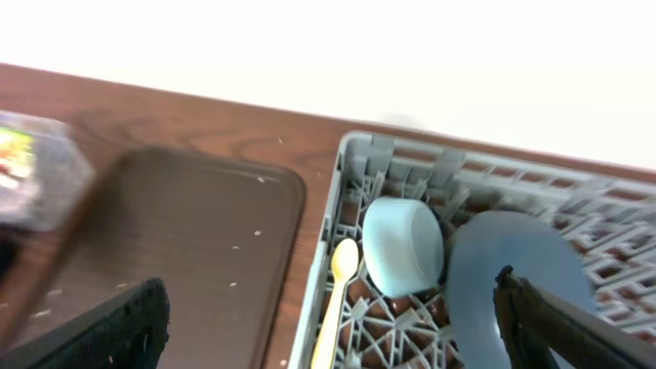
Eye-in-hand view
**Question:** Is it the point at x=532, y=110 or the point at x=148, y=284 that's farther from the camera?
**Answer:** the point at x=532, y=110

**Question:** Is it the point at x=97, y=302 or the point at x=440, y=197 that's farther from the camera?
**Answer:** the point at x=440, y=197

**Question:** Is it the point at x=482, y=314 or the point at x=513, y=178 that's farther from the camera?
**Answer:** the point at x=513, y=178

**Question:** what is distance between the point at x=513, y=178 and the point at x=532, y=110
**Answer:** approx. 0.129 m

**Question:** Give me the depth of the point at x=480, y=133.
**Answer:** approx. 0.559 m

